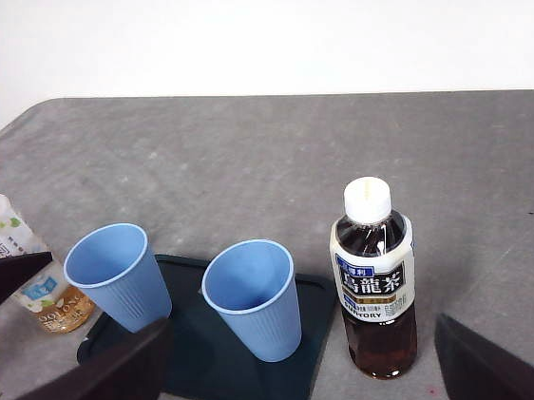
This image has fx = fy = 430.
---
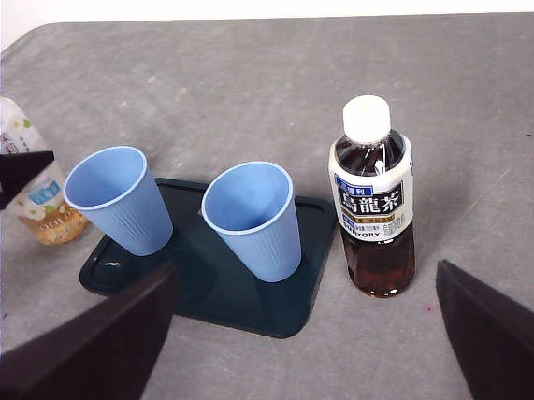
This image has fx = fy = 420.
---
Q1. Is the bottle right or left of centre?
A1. right

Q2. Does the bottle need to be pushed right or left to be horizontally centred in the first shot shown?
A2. left

